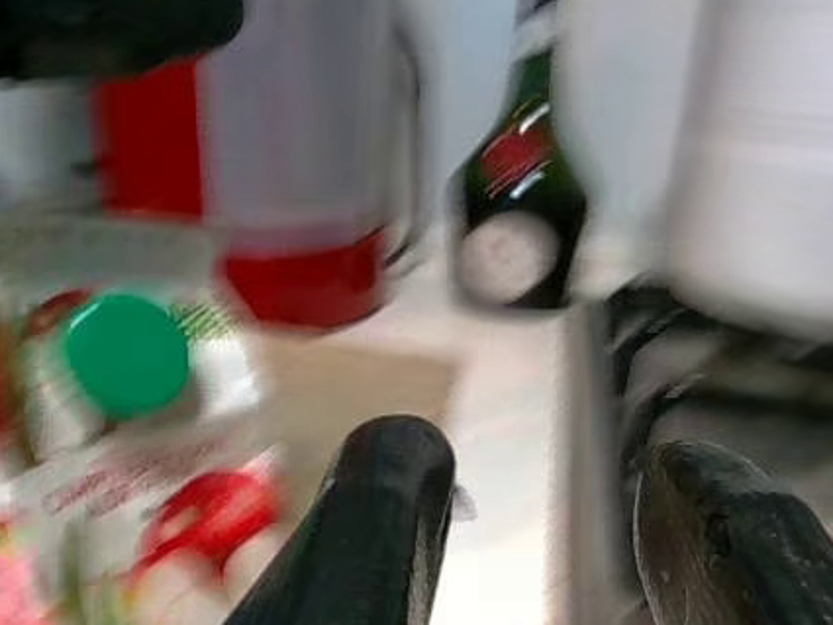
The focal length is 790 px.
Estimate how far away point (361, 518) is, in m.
0.074
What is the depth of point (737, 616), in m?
0.068
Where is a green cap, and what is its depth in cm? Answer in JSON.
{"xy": [122, 343], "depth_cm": 17.7}
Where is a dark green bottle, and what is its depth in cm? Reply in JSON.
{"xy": [520, 192], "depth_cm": 53.5}
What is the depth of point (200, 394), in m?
0.200
